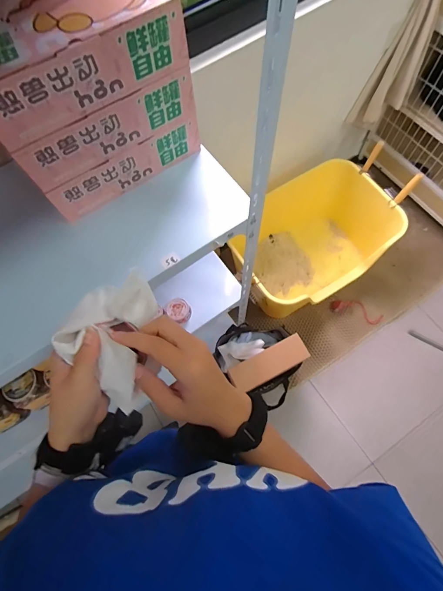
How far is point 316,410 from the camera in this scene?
1317 millimetres

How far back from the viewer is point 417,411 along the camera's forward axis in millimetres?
1285

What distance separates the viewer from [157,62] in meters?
0.43

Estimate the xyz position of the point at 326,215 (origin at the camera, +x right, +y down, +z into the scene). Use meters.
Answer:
(0.487, -0.374, 1.507)

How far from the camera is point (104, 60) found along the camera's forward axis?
397 mm

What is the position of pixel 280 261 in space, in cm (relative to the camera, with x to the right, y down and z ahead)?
(26.6, -15.2, 146.2)

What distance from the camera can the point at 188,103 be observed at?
20.24 inches

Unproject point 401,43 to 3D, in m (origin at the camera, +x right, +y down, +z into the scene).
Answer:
(0.606, -0.848, 1.088)

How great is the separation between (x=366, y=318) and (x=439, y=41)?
99.5 centimetres

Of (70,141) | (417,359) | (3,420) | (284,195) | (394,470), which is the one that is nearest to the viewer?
(70,141)

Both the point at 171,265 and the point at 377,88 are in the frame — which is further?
the point at 377,88

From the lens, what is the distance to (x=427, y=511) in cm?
120.8

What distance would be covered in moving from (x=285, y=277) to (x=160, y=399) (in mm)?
1220

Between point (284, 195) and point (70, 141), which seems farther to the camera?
point (284, 195)

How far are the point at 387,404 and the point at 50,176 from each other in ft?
4.53

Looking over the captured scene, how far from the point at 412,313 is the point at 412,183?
559 millimetres

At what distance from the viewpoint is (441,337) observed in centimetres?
136.7

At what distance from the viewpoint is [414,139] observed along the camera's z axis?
1339mm

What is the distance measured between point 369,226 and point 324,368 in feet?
2.03

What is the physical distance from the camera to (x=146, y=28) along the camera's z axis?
1.299 ft

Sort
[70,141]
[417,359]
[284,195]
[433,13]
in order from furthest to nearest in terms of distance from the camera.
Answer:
[284,195] → [417,359] → [433,13] → [70,141]

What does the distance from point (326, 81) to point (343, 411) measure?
4.088 ft

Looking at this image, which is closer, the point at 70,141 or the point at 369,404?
the point at 70,141
